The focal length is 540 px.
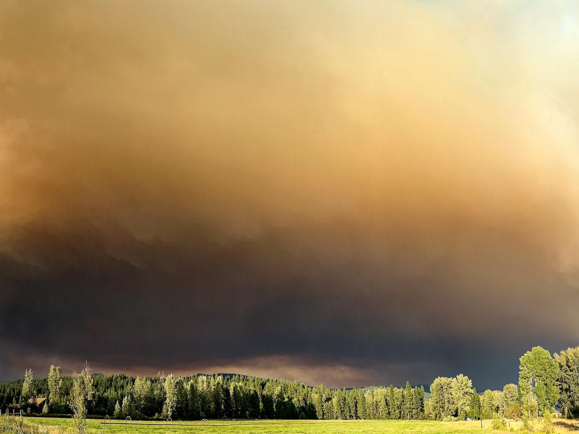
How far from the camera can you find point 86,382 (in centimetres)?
6542

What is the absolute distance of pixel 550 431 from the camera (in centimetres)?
6421

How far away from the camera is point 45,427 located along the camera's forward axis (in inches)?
2596

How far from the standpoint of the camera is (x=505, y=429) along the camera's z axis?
77.3 meters

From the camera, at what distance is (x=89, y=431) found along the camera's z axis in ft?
227
